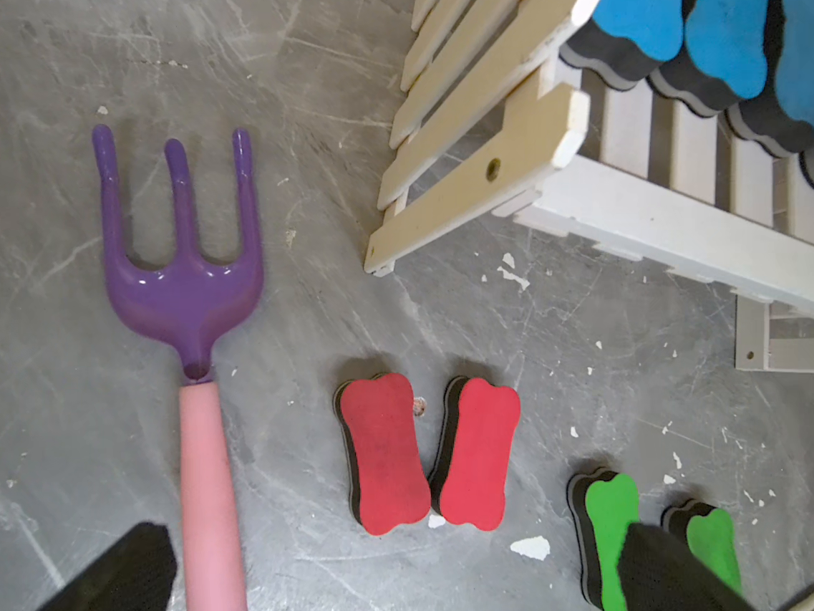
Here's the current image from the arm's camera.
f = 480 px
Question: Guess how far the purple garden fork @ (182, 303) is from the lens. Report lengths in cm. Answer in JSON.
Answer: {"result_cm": 23.1}

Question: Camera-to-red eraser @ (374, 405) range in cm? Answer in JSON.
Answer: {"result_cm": 24.3}

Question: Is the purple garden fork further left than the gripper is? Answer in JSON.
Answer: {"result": true}

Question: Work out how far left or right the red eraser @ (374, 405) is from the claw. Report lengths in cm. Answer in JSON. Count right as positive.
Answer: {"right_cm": -0.7}

